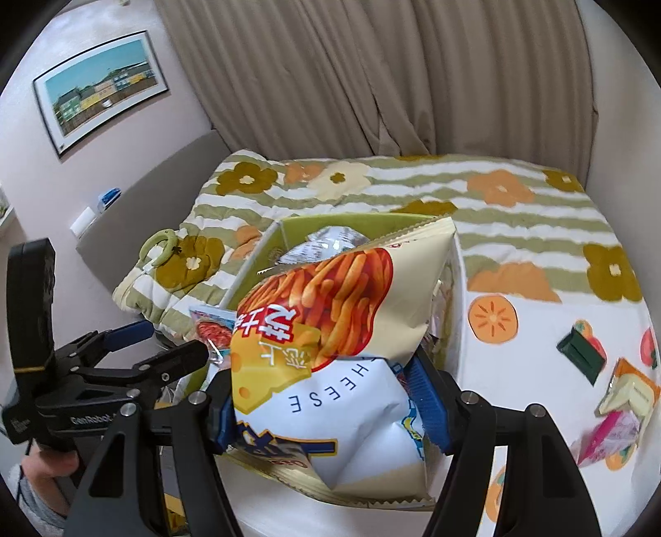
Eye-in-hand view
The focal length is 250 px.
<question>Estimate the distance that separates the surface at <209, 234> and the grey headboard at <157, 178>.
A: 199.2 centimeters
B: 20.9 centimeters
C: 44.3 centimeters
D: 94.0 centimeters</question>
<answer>C: 44.3 centimeters</answer>
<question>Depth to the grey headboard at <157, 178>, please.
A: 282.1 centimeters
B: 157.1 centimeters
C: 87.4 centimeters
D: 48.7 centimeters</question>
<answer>C: 87.4 centimeters</answer>
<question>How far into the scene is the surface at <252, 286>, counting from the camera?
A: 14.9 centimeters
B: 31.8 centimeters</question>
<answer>B: 31.8 centimeters</answer>
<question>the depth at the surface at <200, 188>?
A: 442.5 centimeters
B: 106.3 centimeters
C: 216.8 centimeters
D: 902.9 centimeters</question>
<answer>B: 106.3 centimeters</answer>
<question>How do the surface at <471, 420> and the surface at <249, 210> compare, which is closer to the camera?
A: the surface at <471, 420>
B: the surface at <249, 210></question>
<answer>A: the surface at <471, 420></answer>
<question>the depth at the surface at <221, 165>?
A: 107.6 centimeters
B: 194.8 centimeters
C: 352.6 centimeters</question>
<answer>A: 107.6 centimeters</answer>
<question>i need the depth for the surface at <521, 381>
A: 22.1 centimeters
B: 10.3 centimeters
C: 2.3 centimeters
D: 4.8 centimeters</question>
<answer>A: 22.1 centimeters</answer>
